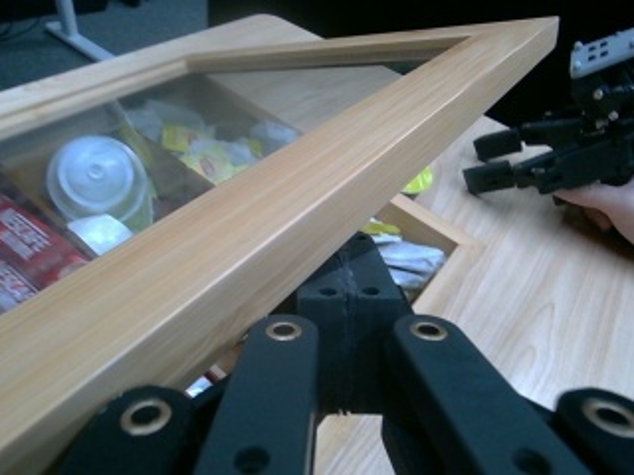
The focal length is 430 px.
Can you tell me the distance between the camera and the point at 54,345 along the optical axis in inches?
2.45

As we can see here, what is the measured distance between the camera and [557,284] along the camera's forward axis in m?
0.341

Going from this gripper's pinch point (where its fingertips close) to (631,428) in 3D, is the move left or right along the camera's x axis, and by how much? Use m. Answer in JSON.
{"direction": "right", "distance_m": 0.037}

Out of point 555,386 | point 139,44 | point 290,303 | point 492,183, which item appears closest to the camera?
point 290,303

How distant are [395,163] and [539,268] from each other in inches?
11.32

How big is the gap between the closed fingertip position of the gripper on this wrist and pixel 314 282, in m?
0.025

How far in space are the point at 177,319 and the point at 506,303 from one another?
0.972ft

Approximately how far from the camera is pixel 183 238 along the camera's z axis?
0.082m

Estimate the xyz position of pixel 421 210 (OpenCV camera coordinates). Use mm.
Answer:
(58, -15, 247)

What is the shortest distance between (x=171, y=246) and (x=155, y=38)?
2132mm

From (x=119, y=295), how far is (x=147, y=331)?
0.011 m

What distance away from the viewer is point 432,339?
0.072 metres

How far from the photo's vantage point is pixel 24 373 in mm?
58

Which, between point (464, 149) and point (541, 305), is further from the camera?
point (464, 149)

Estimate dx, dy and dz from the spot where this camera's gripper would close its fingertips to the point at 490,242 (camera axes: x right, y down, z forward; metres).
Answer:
(0.138, -0.004, 0.244)

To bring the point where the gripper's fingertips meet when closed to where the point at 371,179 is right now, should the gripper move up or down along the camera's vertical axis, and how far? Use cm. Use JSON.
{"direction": "up", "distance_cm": 2.1}

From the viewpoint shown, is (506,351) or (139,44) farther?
(139,44)

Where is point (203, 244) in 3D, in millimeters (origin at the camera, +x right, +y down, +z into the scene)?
(-21, 1, 79)

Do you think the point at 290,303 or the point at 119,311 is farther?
the point at 290,303

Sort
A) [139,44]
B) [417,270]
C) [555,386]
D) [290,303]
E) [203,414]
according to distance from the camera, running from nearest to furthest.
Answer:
1. [203,414]
2. [290,303]
3. [417,270]
4. [555,386]
5. [139,44]

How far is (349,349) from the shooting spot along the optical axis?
3.27 inches

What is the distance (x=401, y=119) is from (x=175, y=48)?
43.2cm

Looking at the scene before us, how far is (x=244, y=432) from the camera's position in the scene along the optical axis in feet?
0.166

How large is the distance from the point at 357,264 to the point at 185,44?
0.480m

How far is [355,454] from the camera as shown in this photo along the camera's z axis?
0.726 ft

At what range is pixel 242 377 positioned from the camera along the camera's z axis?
6.1 cm

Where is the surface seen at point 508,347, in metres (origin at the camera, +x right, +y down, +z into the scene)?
(0.124, 0.072, 0.289)
